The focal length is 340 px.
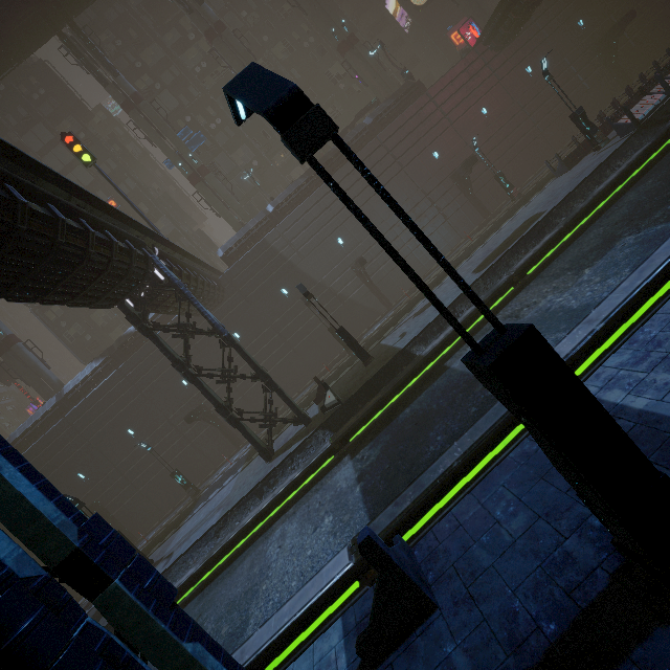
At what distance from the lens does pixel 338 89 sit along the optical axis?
40.2 m

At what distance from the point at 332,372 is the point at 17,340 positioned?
31066mm

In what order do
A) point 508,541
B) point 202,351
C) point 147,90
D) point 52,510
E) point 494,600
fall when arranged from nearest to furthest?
point 52,510, point 494,600, point 508,541, point 202,351, point 147,90

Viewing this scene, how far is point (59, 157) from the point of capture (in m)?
36.9

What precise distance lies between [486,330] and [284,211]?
22338 millimetres

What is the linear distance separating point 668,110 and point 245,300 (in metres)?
28.0

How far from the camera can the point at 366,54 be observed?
33.5 metres

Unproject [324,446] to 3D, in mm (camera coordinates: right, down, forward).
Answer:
(-445, 4509, 13547)

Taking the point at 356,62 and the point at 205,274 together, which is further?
the point at 356,62

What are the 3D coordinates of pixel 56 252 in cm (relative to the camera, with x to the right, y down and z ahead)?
(-805, -237, 967)

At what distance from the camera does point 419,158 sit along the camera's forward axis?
1182 inches

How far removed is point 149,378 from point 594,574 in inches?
1234

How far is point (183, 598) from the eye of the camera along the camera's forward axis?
1306cm

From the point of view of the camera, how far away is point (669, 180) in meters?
11.6

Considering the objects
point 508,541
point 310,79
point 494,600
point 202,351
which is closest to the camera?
point 494,600

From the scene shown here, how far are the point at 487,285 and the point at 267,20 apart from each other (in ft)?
147

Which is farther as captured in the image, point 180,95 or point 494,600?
point 180,95

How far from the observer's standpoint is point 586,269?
10.9m

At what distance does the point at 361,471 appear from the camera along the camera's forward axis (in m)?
11.1

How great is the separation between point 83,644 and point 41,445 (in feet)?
113

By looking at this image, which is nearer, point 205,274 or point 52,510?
point 52,510

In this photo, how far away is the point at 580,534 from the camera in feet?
11.9

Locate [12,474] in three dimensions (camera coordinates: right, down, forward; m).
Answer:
(-3.23, 1.40, 3.35)
